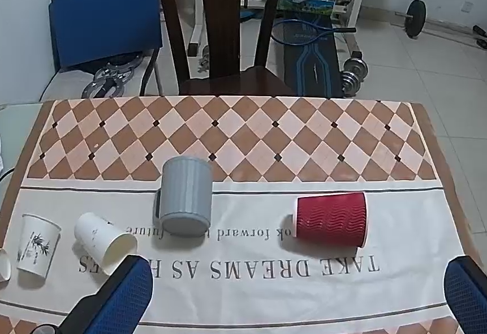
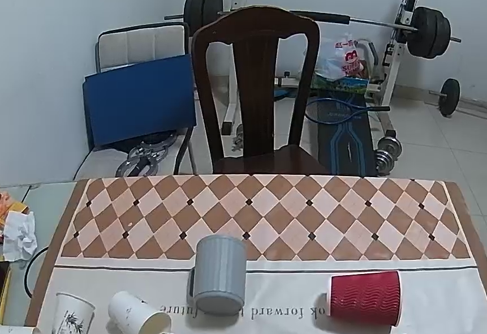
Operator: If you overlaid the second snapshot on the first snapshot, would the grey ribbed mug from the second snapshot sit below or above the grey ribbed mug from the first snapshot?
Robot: below
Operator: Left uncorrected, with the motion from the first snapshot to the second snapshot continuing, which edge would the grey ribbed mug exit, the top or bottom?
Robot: bottom
